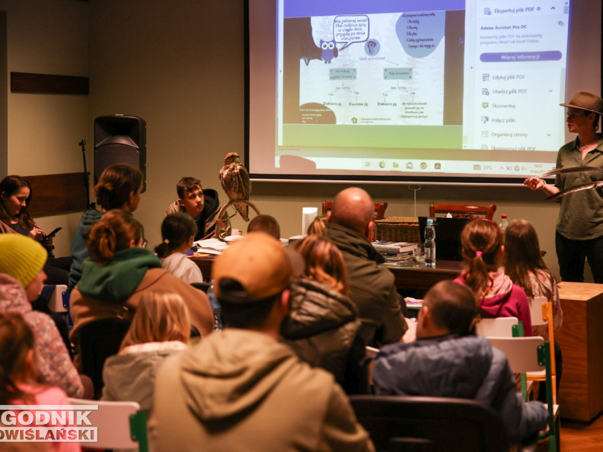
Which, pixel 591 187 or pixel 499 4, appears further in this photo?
pixel 499 4

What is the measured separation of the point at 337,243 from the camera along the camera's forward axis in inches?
110

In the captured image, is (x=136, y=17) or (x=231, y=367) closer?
(x=231, y=367)

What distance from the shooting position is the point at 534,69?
5580 mm

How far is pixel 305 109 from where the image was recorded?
639 centimetres

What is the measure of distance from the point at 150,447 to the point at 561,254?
13.2 feet

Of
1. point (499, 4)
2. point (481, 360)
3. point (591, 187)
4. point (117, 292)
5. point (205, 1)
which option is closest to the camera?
point (481, 360)

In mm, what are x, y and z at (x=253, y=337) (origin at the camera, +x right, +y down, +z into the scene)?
(-91, 208, 1368)

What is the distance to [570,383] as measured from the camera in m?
3.85

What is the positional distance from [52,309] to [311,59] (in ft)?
11.5

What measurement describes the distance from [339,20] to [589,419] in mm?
3796

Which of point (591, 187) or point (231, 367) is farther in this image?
point (591, 187)

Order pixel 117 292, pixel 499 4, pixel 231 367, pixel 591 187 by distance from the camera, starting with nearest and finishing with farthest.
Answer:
pixel 231 367 < pixel 117 292 < pixel 591 187 < pixel 499 4

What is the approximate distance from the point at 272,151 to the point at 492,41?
2081 mm

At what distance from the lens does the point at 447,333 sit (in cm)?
197

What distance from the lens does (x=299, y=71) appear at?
637cm

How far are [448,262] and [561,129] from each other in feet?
5.82

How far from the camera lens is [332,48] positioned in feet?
20.5

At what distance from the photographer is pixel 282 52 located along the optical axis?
640 cm

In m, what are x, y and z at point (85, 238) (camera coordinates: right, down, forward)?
(-1.00, 0.06, 3.36)

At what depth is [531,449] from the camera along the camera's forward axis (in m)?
2.08

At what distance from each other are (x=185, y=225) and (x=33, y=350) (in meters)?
1.79

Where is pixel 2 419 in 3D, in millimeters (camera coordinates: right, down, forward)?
(-694, 451, 1694)
